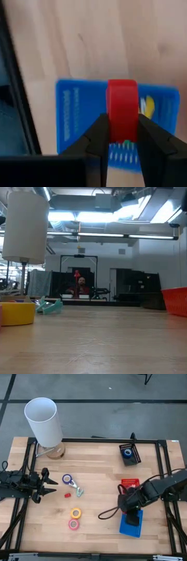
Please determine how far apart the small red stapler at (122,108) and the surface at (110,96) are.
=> Roughly 1.0 cm.
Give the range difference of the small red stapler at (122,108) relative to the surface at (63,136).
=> About -15.0 cm.
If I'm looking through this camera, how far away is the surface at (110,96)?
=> Roughly 9.6 cm from the viewpoint.
